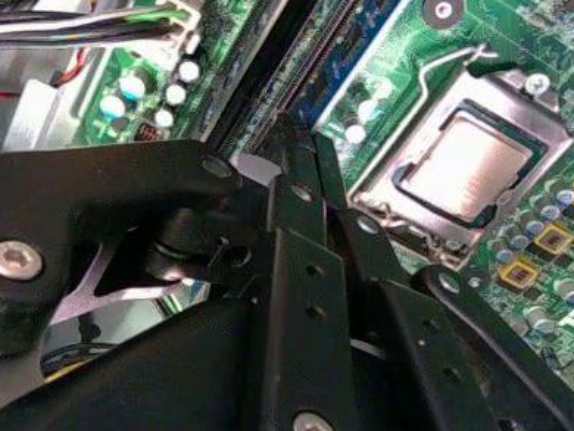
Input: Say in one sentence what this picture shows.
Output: A black robotic gripper reaches over the inside of an opened computer, with a green circuit board beneath it.
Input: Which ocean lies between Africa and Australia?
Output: The Indian Ocean
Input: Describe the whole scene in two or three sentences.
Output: The view looks down into an open computer, where a green circuit board carries a metal-topped chip in a socket and many small cylindrical components. Black jointed gripper parts with metal screws fill much of the lower and left side. A bundle of wires runs into a white connector at the upper left.
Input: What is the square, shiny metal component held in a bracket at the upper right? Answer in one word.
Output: Processor
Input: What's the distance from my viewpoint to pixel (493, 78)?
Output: Roughly 7.1 inches.
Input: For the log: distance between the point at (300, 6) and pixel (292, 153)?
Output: Roughly 1.9 inches.
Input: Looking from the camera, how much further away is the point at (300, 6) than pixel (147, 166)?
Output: Roughly 2.4 inches.
